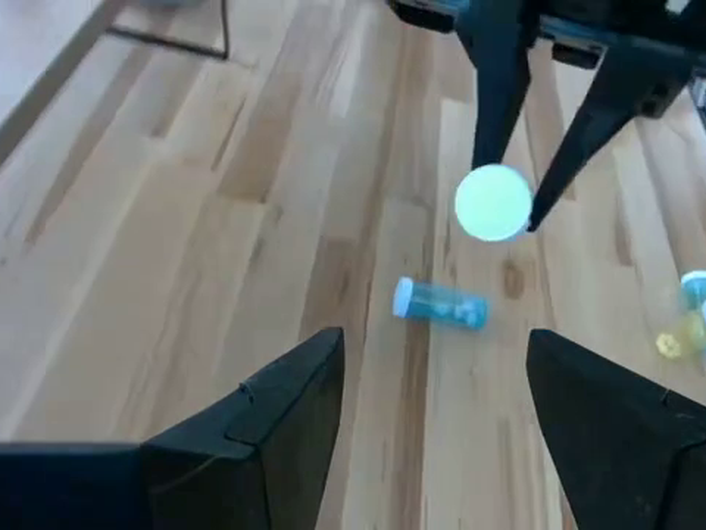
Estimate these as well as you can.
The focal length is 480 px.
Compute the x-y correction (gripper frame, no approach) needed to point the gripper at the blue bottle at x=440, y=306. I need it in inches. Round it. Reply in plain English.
The alignment correction needed for the blue bottle at x=440, y=306 in the gripper frame is 1 inch right and 3 inches down.
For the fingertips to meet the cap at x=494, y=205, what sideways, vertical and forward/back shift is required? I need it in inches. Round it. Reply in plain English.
The move is 1 inch to the right, 1 inch up and 3 inches forward.
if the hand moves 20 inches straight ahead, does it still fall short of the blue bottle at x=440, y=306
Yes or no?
no
